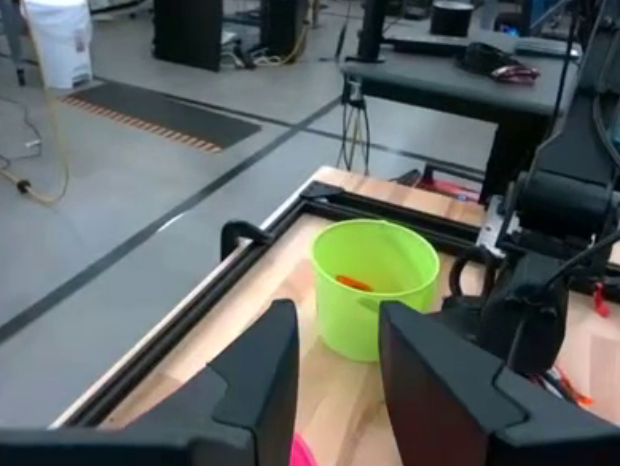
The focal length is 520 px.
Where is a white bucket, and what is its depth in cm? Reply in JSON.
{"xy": [58, 35], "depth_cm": 365.8}
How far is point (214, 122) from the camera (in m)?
3.455
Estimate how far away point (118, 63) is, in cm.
448.6
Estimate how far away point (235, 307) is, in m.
0.672
